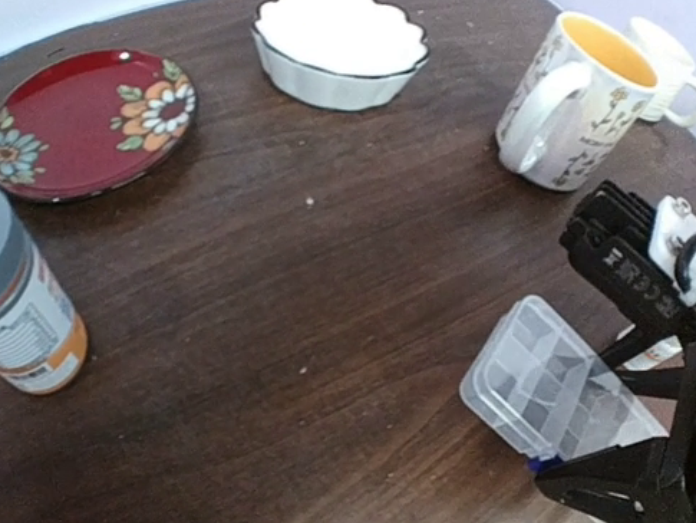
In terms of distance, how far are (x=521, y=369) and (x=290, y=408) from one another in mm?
115

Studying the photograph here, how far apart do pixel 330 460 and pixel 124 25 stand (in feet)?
1.345

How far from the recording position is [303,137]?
1.114 ft

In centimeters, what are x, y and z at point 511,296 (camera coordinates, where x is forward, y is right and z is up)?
(30.0, 10.6, -2.2)

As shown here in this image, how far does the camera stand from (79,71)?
1.066ft

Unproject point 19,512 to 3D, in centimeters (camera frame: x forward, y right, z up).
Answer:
(17.7, -16.3, -11.9)

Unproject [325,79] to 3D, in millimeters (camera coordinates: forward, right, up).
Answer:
(324, -16, 128)

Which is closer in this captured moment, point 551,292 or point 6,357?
point 6,357

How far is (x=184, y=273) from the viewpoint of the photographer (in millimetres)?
265

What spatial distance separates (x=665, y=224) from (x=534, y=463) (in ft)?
0.404

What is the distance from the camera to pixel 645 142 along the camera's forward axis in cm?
45.0

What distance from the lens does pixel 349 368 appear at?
0.254 m

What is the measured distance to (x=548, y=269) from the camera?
0.320 m

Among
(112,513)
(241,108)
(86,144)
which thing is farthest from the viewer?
(241,108)

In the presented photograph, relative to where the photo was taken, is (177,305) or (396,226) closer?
(177,305)

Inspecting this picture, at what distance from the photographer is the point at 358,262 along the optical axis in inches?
11.48

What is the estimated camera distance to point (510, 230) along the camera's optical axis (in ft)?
1.087

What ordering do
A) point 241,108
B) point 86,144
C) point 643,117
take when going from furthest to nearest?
point 643,117 → point 241,108 → point 86,144

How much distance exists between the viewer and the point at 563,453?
0.621ft

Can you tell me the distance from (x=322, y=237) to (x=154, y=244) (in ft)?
0.334

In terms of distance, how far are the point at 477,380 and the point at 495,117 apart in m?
0.281

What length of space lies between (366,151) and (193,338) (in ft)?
0.595

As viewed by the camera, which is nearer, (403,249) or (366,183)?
(403,249)
